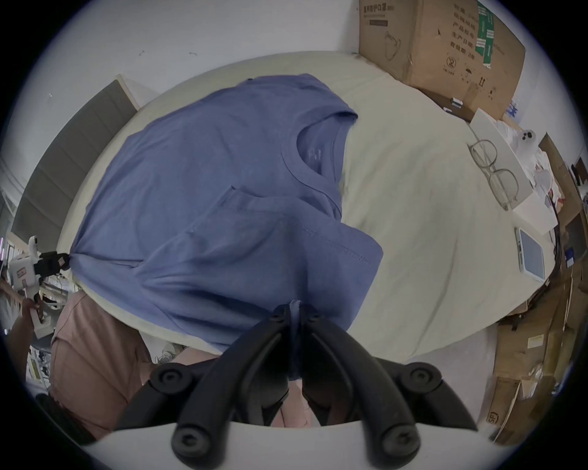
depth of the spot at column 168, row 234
17.1 cm
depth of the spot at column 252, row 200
16.6 cm
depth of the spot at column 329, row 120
21.0 cm
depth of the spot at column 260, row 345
6.5 cm
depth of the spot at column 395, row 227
14.8 cm
